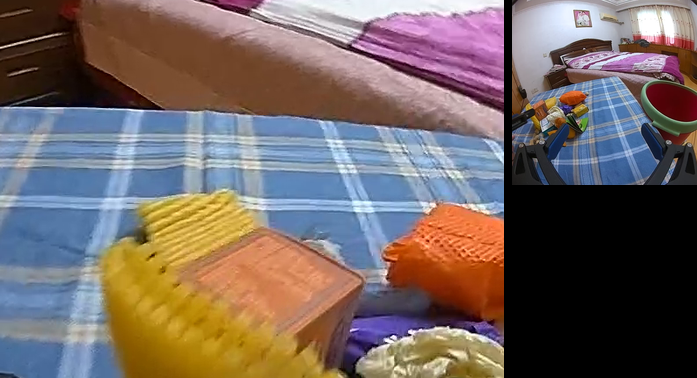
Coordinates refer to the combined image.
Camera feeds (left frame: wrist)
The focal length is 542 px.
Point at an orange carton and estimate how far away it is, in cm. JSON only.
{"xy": [284, 292], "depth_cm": 16.4}
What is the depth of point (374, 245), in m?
0.298
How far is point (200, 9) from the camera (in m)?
1.232
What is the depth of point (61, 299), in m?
0.243
